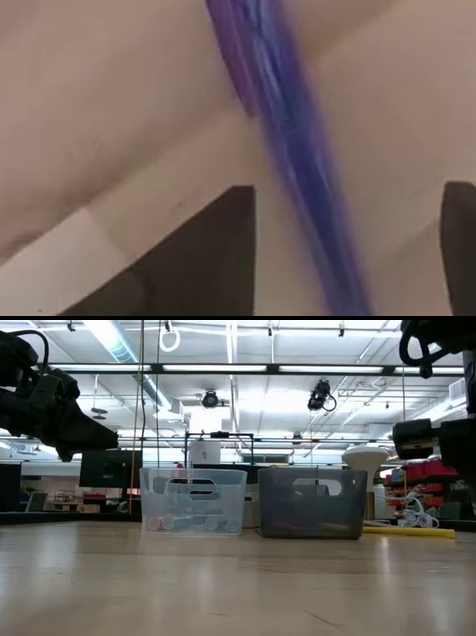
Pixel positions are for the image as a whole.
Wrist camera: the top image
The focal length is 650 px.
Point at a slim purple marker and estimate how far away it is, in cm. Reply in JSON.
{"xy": [296, 145], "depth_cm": 13.1}
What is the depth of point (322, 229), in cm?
13.3
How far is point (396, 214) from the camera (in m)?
0.141
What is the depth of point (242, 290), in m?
0.088
